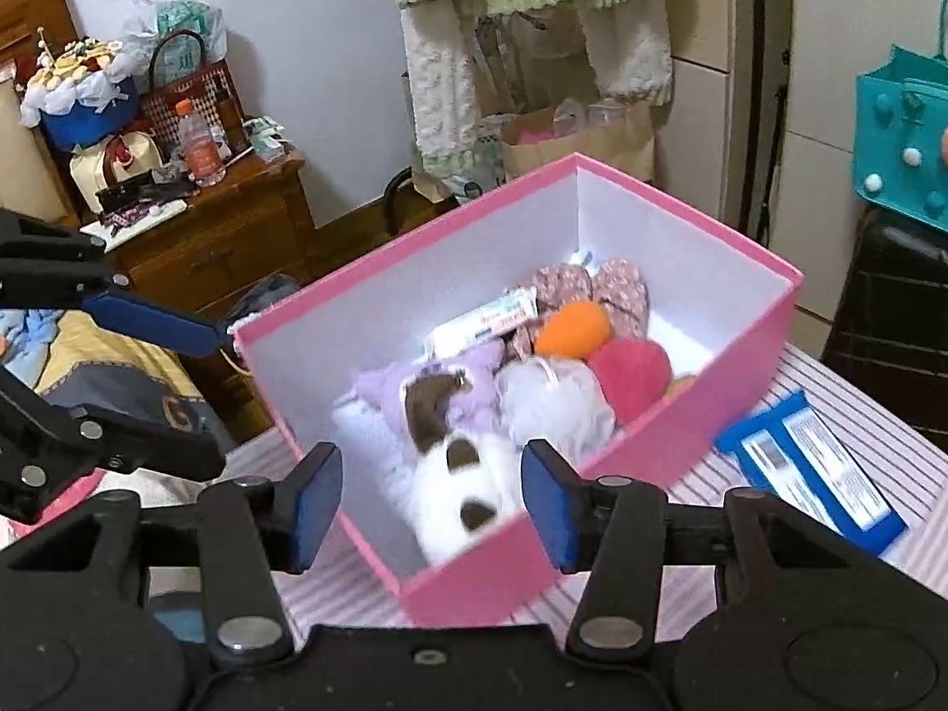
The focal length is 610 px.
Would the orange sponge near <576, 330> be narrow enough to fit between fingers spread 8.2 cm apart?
Yes
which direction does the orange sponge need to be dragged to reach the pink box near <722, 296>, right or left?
right
